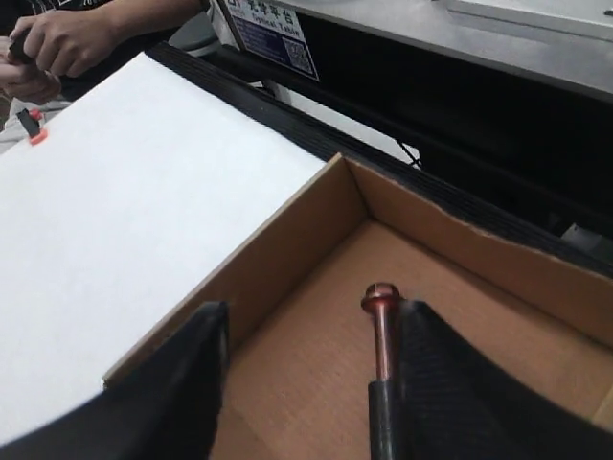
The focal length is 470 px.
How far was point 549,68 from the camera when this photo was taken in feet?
0.674

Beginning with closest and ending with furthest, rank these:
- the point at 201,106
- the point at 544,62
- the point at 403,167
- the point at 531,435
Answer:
the point at 531,435
the point at 544,62
the point at 403,167
the point at 201,106

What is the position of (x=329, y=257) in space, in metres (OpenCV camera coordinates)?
(0.010, 0.027, 0.256)

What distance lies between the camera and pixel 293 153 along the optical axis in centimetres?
31.3

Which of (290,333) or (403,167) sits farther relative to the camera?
(403,167)

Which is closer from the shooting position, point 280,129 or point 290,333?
point 290,333

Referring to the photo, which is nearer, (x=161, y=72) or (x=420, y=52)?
(x=420, y=52)

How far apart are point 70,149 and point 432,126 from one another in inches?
11.99

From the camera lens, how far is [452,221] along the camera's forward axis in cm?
20.3

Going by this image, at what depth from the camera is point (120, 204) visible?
1.098 feet

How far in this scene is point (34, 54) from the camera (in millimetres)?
514

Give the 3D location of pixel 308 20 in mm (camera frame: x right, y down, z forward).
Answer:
(-2, -125, 313)

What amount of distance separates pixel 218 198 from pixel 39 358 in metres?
0.136

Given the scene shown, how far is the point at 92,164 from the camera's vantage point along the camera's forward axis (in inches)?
14.96

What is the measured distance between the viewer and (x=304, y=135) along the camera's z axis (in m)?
0.325

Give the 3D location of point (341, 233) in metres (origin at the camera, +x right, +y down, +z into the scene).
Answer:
(0.016, 0.014, 0.258)

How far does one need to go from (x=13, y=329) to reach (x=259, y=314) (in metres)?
0.165

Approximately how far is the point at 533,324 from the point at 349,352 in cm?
8.0

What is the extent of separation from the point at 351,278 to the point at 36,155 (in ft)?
1.070

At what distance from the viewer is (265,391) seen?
0.215 m

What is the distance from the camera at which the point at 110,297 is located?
0.920ft

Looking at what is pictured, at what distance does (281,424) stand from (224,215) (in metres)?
0.134

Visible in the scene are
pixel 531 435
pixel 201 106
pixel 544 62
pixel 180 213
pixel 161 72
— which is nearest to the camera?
pixel 531 435
